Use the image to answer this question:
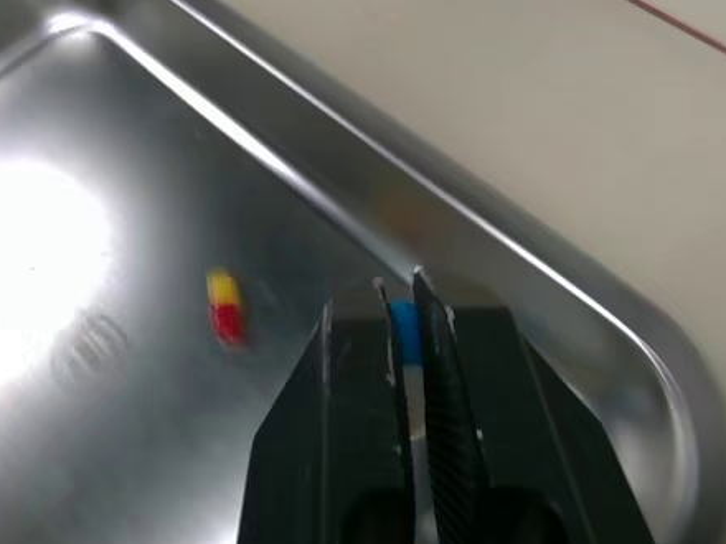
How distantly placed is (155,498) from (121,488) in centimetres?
1.0

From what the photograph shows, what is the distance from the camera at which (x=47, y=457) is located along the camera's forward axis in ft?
0.582

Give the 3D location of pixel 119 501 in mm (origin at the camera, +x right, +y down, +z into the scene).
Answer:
(-65, 62, 171)

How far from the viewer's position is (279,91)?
20.9 cm

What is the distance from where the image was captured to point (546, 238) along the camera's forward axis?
175 mm

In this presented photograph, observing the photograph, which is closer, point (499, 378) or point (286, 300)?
point (499, 378)

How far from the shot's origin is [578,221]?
0.643 feet

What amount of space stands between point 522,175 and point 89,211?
14.4cm

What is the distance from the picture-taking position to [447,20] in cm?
23.8

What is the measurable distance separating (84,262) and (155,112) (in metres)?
0.063

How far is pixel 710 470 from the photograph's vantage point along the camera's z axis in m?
0.145

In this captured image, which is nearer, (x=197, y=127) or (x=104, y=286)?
(x=104, y=286)

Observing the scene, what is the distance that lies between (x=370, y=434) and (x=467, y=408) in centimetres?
1.1

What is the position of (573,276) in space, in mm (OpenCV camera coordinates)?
(54, 1, 169)

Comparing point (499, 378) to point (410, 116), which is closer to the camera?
point (499, 378)

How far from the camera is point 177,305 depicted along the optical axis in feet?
0.644

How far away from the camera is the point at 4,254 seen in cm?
20.9

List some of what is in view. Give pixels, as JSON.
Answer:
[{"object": "blue-white capsule", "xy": [405, 333]}]
